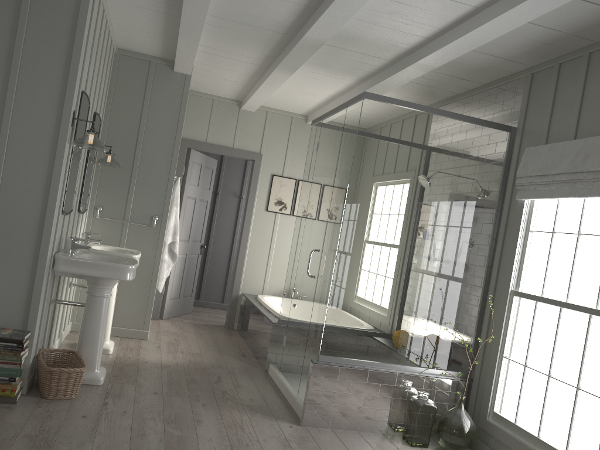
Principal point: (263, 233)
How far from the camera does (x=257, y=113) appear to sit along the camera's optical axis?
250 inches

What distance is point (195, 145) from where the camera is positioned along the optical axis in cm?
620

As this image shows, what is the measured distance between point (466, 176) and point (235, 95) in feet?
10.3

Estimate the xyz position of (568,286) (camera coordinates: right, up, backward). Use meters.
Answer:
(1.86, -0.33, -3.17)

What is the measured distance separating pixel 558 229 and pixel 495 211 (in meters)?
0.57

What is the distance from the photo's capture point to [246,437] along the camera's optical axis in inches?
127

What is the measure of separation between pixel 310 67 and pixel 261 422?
3.00 m

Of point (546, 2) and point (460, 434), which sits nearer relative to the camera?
point (546, 2)

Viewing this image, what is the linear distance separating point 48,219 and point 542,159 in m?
3.24

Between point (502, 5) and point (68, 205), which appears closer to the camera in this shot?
point (502, 5)

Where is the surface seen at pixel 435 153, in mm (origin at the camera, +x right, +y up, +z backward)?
(1239, 576, -3731)

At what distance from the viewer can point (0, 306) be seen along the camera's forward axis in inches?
128

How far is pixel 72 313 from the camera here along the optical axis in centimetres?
503

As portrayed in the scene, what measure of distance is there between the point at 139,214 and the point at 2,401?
7.75ft

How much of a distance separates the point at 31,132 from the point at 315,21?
1.95 m

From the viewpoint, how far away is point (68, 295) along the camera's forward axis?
4632 millimetres

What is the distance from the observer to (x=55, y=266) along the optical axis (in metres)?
3.49

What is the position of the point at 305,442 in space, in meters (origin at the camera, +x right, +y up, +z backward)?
(0.27, -1.34, -3.31)

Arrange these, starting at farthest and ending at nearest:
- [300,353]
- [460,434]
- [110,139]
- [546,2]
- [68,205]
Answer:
[110,139] → [300,353] → [68,205] → [460,434] → [546,2]

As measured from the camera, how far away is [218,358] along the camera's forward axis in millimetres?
4947

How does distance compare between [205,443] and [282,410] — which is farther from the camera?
[282,410]

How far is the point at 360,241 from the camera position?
3.64 m

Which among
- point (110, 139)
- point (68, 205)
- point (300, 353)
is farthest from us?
point (110, 139)
